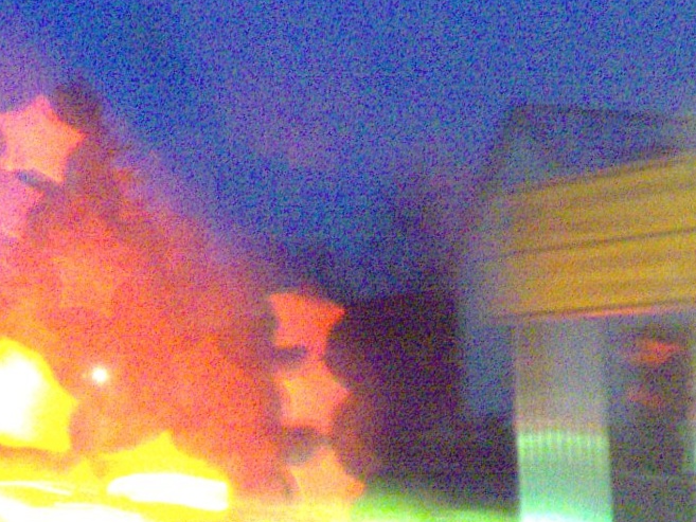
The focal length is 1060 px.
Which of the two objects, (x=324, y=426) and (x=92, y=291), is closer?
(x=324, y=426)

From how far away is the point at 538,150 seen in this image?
7.02 metres

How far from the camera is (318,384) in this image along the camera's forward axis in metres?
36.3

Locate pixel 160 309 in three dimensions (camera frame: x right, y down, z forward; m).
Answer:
(-12.01, 3.06, 68.08)

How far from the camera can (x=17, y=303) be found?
64295 millimetres

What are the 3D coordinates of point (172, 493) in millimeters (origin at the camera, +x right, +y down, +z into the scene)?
(-888, 1141, 5265)

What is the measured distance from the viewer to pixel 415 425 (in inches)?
1187

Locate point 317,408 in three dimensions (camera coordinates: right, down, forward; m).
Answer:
(-1.20, 5.67, 41.50)

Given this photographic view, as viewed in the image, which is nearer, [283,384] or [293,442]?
[293,442]

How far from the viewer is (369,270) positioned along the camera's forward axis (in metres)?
49.5

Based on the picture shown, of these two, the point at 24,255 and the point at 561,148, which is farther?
the point at 24,255

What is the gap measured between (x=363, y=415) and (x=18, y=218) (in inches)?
1518

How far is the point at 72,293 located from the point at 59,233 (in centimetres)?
362

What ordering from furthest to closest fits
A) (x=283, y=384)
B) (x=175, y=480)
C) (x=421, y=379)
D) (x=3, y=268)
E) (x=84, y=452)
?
(x=3, y=268) > (x=283, y=384) > (x=421, y=379) > (x=175, y=480) > (x=84, y=452)

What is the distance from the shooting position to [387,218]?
4896 centimetres

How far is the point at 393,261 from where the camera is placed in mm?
47990

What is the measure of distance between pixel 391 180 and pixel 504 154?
39.3 metres

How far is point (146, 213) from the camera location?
2611 inches

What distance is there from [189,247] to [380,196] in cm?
2760

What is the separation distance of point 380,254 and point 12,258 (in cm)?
2792

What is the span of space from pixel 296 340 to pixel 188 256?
1454 inches

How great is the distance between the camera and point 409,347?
3019 cm

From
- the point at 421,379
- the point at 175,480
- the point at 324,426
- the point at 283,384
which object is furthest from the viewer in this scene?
the point at 283,384
